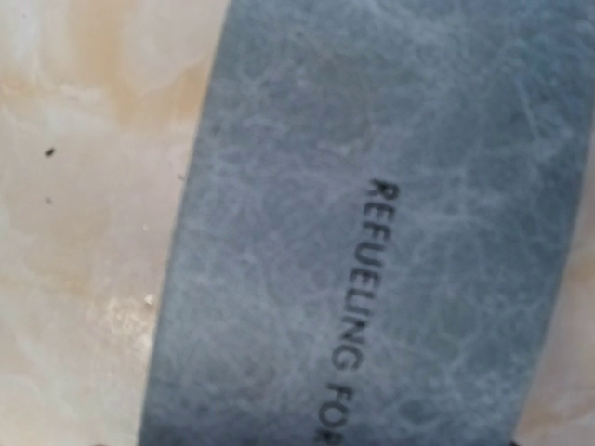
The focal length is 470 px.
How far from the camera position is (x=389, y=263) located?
0.075 m

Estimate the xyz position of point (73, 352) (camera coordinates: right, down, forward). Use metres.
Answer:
(-0.058, 0.034, 0.116)

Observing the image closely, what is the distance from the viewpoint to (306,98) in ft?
0.246

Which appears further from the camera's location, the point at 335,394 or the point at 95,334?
the point at 95,334

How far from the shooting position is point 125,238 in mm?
114

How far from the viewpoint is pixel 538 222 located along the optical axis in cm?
7.2

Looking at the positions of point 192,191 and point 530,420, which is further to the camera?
point 530,420

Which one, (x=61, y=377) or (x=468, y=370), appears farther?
(x=61, y=377)

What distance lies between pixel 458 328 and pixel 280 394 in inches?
1.24

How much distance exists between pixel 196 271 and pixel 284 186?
0.80 inches

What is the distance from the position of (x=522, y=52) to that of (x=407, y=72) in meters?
0.020

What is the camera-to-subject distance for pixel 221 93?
0.250 feet

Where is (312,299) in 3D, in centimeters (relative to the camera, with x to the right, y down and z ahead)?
(0.3, 1.2, 7.6)

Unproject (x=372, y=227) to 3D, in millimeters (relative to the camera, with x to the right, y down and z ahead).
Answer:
(13, 1, 75)

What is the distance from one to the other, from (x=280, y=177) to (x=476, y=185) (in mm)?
32

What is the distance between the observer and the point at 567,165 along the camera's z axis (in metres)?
0.072

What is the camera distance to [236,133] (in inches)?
3.00

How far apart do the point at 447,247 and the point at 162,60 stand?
82 mm

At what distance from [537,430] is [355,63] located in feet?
0.325

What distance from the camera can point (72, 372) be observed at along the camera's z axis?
0.383 feet

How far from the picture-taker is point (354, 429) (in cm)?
7.6
